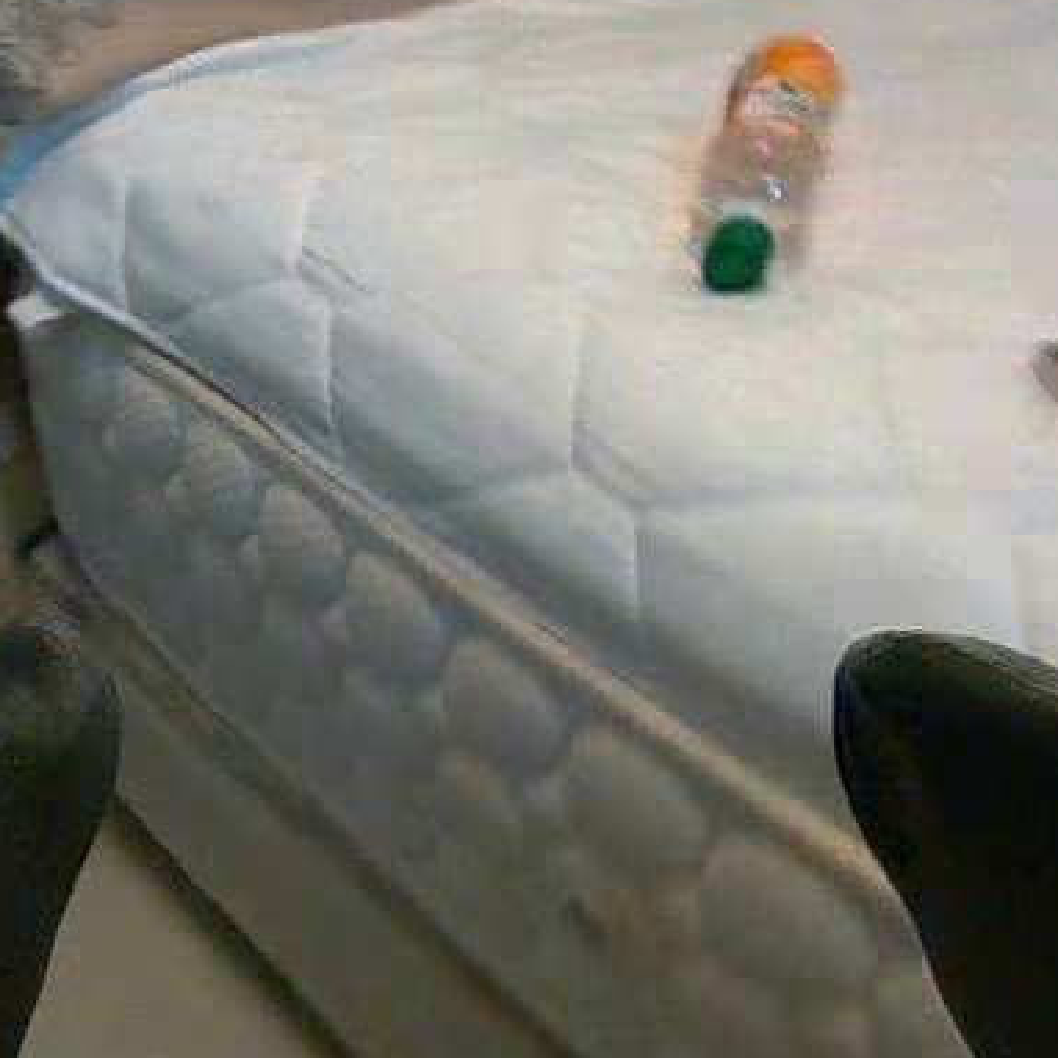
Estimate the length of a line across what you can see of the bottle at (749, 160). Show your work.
Physical span ≈ 5.0 cm
Edge pixels: (710, 149), (816, 180)
Apparent span = √((816 - 710)² + (180 - 149)²) = 110 px
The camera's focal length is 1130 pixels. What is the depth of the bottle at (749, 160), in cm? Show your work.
Depth = focal length · physical span / apparent span = 1130 · 5.0 / 110 = 51.4 cm
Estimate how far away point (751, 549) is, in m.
0.37
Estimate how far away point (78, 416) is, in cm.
66.7
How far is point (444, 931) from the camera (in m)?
0.56
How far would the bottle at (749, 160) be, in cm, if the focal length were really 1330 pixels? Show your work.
Depth = focal length · physical span / apparent span = 1330 · 5.0 / 110 = 60.5 cm
